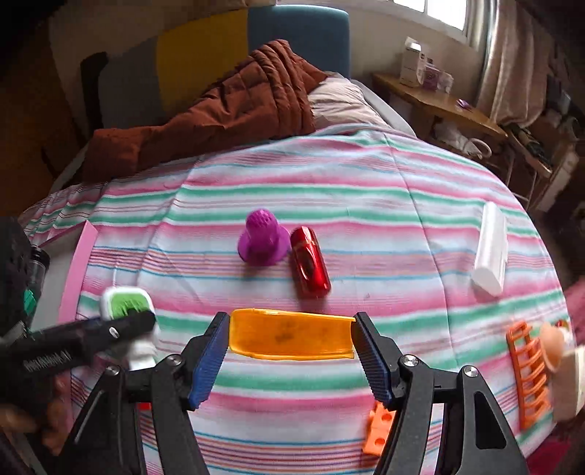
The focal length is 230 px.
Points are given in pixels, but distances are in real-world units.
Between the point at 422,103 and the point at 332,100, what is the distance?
37.3 centimetres

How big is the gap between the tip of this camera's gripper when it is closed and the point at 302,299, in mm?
74

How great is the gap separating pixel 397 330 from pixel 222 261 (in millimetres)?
185

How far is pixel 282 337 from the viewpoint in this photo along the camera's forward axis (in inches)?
4.25

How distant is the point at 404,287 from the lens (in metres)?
0.203

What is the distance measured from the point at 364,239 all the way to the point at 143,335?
0.753ft

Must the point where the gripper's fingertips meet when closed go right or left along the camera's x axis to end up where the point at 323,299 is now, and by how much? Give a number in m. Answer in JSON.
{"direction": "right", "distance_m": 0.028}

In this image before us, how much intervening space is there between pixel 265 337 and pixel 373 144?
1.211ft

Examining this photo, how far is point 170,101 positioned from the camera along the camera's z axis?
0.653m

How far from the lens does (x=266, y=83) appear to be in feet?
1.117

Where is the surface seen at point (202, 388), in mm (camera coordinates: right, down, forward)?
(-33, 50, 68)

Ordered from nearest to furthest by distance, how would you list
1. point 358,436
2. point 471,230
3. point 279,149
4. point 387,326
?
point 358,436 < point 387,326 < point 471,230 < point 279,149

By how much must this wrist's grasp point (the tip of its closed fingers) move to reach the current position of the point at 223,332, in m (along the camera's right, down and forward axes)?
(-0.034, 0.001, -0.026)

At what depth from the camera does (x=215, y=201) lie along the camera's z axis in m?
0.277

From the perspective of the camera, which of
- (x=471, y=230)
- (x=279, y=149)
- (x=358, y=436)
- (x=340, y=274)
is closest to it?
(x=358, y=436)

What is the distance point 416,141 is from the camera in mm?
362

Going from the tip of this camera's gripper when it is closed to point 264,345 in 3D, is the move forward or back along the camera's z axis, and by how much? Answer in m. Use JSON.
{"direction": "back", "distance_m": 0.022}

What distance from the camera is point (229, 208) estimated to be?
269 mm

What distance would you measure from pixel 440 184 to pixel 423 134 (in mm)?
537

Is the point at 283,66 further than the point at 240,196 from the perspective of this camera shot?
Yes

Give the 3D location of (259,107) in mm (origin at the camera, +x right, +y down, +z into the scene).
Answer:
(-56, -259, 330)

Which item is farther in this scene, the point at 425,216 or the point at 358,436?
the point at 425,216

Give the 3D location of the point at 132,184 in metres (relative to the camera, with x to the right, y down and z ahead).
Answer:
(-0.282, -0.126, 0.313)

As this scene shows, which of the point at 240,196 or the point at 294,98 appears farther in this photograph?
the point at 294,98

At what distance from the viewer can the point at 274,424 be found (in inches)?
5.45

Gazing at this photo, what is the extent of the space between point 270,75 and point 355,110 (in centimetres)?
19.9

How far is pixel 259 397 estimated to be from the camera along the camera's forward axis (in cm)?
15.2
